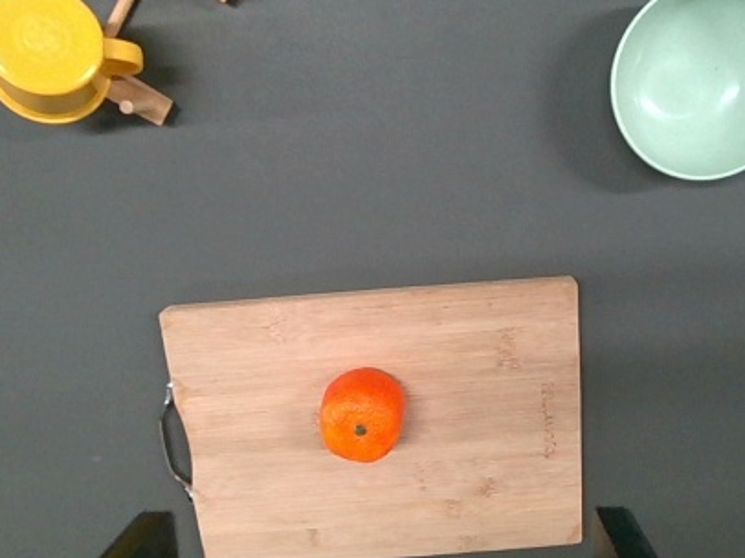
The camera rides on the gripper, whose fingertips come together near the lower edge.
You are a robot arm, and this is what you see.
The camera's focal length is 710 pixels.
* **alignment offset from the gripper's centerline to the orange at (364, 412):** Left: 4.1 cm; down: 6.2 cm.
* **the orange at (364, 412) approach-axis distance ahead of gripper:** 35.7 cm.
